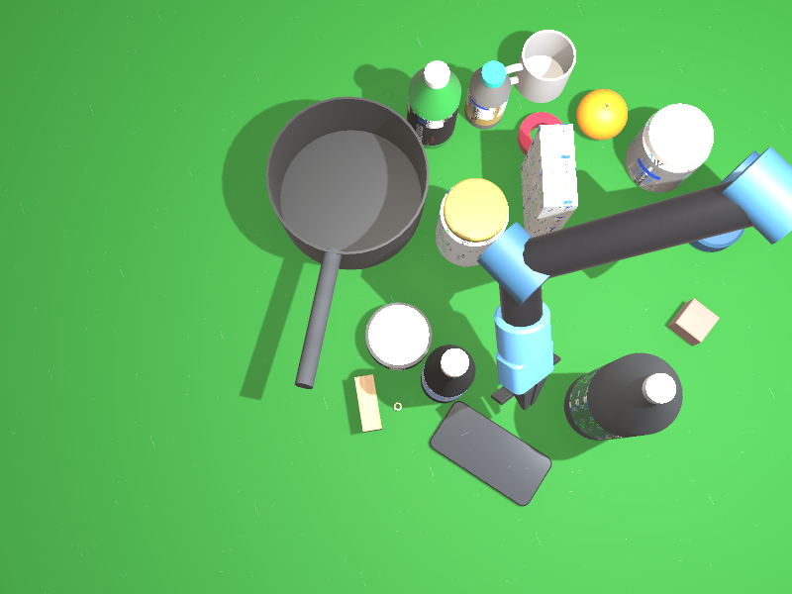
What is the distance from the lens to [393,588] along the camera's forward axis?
4.212 feet

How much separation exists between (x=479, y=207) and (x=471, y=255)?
0.286ft

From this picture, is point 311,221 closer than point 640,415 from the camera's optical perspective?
No

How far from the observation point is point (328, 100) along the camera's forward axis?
1.268 metres

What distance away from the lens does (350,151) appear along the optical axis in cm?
137.2

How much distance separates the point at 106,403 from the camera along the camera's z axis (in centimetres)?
131.9

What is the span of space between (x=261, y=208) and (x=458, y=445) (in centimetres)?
40.7

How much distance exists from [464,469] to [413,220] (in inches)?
12.81

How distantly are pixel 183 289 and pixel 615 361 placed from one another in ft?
1.888

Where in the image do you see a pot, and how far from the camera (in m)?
[346, 195], 1.362 m

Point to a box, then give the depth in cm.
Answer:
[549, 179], 119.3 cm

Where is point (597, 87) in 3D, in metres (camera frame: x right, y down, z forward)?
(0.275, -0.285, 1.394)

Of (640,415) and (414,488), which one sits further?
(414,488)

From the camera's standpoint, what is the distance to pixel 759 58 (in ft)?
4.600

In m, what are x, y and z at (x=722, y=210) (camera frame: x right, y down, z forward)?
(0.295, -0.078, 0.926)

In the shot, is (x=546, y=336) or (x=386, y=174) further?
(x=386, y=174)

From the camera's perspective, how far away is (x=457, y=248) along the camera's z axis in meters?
1.256

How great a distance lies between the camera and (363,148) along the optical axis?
1.373 metres

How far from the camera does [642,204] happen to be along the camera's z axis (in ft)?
4.486
